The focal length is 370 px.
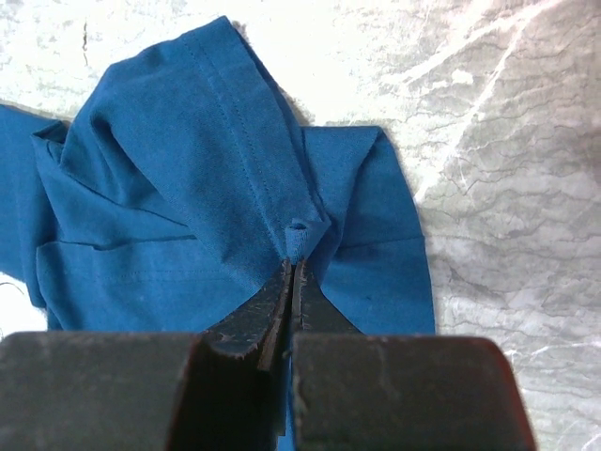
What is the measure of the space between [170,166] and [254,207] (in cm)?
4.3

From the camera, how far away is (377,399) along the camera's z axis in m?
0.030

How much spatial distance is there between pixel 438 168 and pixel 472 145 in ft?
0.058

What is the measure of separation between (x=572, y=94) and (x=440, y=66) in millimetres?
54

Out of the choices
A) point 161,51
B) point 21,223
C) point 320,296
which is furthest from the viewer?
point 21,223

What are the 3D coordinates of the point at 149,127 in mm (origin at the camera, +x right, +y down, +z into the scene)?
(-73, -44, 169)

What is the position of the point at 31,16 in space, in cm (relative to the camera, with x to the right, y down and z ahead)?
(-15.5, -11.6, 20.5)

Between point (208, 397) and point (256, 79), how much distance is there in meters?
0.161

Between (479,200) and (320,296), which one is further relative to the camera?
(479,200)

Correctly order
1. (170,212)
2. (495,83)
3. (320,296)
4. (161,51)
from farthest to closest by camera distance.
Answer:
(170,212) > (161,51) > (495,83) > (320,296)

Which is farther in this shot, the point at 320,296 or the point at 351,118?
the point at 351,118

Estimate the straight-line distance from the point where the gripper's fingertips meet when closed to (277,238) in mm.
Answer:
28

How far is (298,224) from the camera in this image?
0.534 ft

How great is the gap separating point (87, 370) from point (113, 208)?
204 millimetres

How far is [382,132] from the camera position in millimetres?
169

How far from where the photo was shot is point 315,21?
16.7 cm

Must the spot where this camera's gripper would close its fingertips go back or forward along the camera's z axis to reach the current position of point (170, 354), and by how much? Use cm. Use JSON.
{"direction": "back", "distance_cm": 11.7}

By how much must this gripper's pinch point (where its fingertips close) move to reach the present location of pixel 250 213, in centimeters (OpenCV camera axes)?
(-2.2, -2.3, 2.6)

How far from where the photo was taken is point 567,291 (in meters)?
0.168

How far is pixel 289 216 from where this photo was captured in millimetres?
172

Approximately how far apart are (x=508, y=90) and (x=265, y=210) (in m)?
0.117

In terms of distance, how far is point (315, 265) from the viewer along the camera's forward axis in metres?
0.163

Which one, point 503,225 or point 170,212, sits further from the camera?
point 170,212

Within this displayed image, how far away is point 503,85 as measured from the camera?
0.155 meters

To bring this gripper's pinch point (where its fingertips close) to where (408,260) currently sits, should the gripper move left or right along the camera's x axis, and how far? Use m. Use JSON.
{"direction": "right", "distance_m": 0.054}

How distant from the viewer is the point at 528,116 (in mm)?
155

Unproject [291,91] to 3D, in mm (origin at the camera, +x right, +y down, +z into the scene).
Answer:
(-8, -64, 178)
